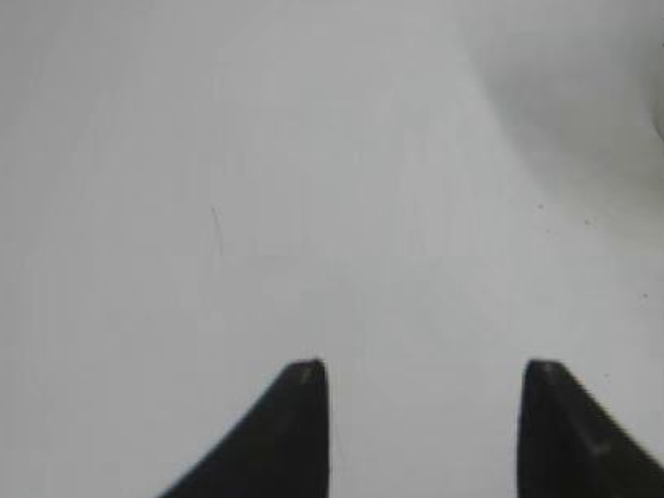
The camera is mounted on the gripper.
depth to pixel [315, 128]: 509mm.
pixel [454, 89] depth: 522mm.
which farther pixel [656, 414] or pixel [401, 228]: Pixel [401, 228].
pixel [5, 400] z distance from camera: 405mm.
